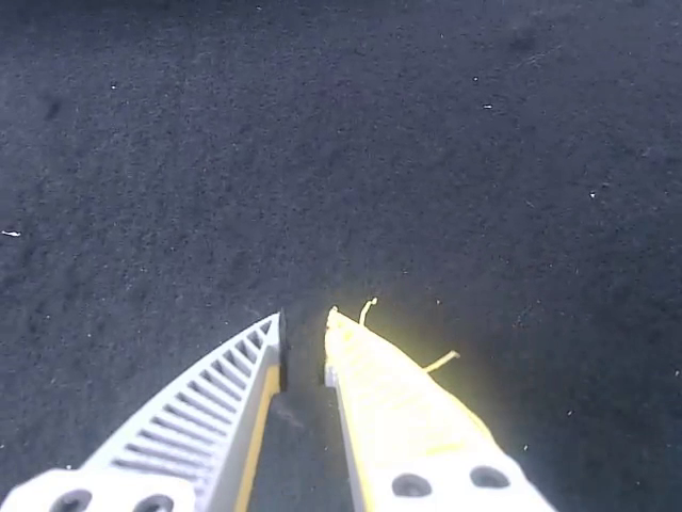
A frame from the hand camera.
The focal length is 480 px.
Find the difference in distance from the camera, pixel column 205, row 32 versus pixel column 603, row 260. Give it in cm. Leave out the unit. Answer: 9.9
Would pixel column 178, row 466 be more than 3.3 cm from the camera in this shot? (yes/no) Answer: Yes.
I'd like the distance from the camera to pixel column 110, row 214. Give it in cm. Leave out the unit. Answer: 23.0
